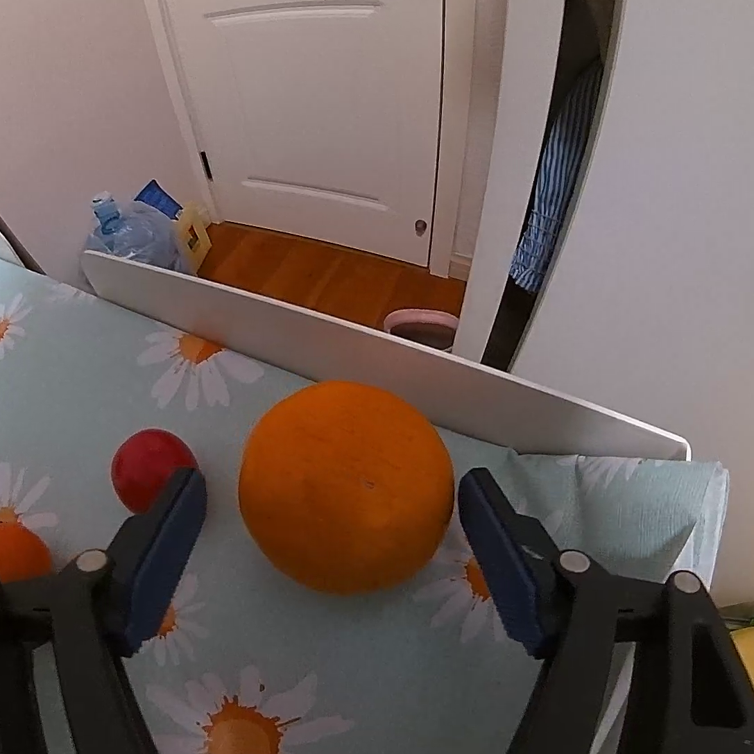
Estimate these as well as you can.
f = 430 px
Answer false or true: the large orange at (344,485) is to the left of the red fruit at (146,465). False.
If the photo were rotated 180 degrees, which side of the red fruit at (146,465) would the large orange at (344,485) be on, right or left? Left.
